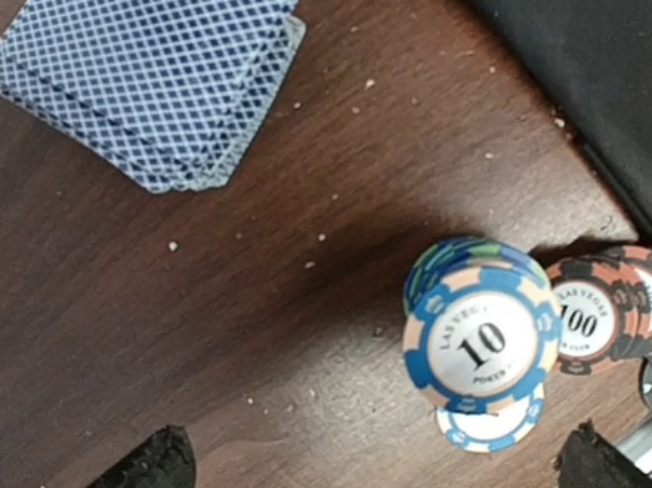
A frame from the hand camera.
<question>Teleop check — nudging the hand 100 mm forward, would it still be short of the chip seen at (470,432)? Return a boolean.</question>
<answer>False</answer>
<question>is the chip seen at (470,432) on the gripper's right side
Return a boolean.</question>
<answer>True</answer>
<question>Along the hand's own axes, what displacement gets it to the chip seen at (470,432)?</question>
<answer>Right: 34 mm, down: 57 mm, forward: 54 mm</answer>
